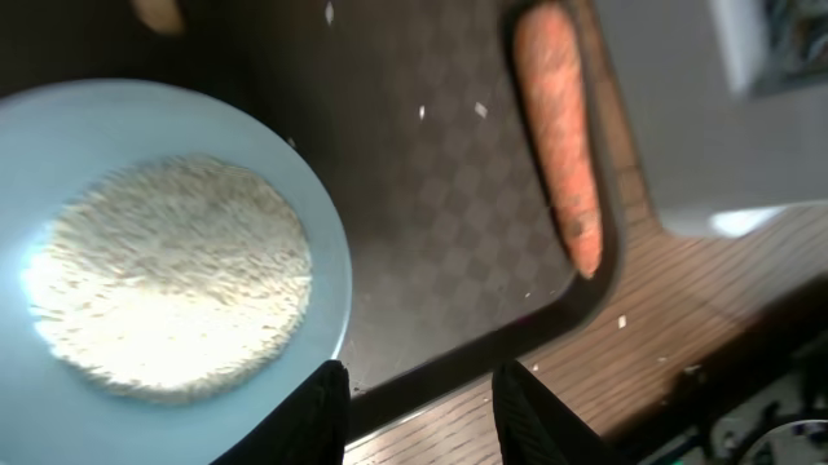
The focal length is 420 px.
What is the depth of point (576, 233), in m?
0.203
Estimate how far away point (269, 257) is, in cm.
16.8
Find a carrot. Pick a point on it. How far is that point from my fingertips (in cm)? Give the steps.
Where the fingertips would meet: at (413, 381), depth ≈ 9.5 cm
Carrot: at (547, 58), depth ≈ 17.9 cm
Forward = object depth − fingertip depth = 17.9 − 9.5 = 8.4 cm
Right of the fingertips ≈ 5.7 cm
Down from the fingertips ≈ -10.9 cm
Straight-line distance = √(forward² + right² + down²) = √(8.4² + 5.7² + (-10.9)²) = 14.9 cm
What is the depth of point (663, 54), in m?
0.195
